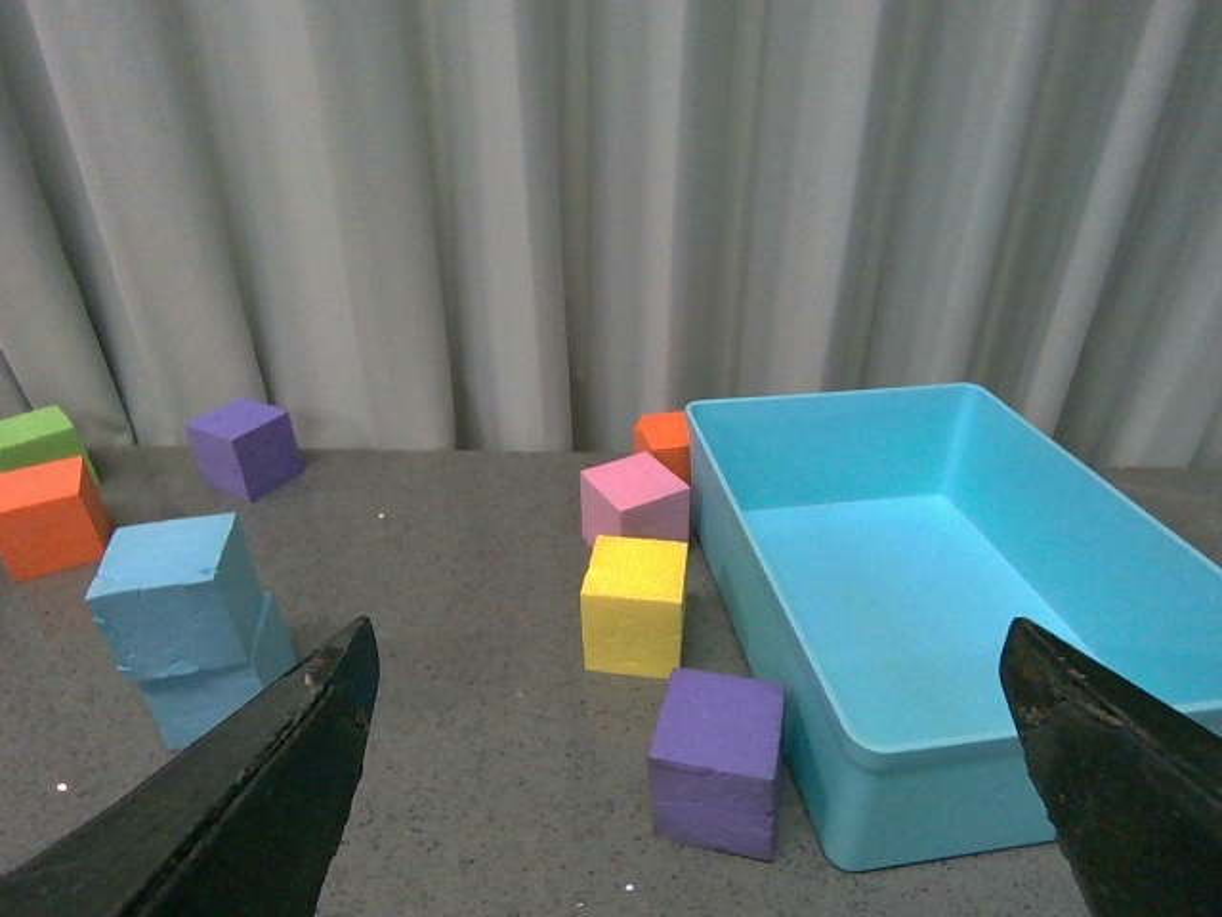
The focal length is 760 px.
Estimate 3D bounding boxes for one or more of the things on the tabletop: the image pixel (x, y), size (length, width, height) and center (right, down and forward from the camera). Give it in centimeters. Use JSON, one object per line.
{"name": "purple cube", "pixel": [715, 753], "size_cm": [5.9, 5.6, 6.3], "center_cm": [5.2, 15.3, 37.3]}

